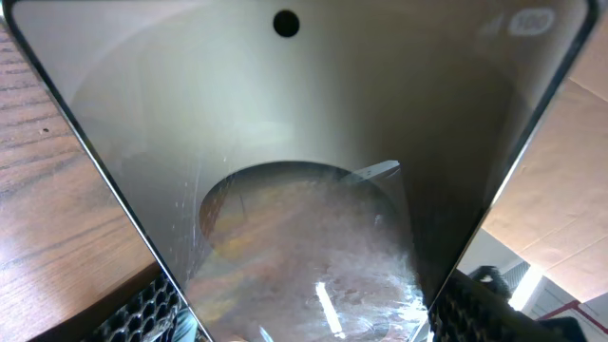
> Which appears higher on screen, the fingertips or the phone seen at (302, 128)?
The phone seen at (302, 128).
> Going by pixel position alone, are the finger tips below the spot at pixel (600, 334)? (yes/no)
No.
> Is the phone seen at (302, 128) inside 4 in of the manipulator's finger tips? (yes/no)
Yes.
